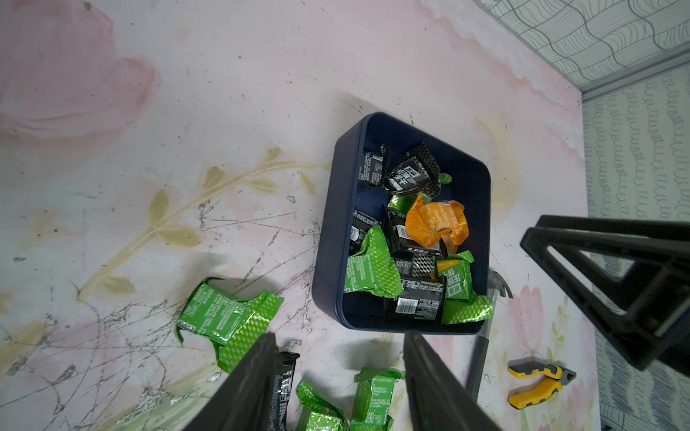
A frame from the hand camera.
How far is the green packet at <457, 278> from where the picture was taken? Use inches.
Roughly 10.9 in.
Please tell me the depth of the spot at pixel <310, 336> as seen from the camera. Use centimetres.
Roughly 23.7 cm.
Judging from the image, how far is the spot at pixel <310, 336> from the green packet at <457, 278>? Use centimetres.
Roughly 17.5 cm.
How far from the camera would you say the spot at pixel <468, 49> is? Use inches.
Roughly 15.8 in.
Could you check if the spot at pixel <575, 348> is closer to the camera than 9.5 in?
No.
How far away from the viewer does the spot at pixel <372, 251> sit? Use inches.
Roughly 9.7 in.
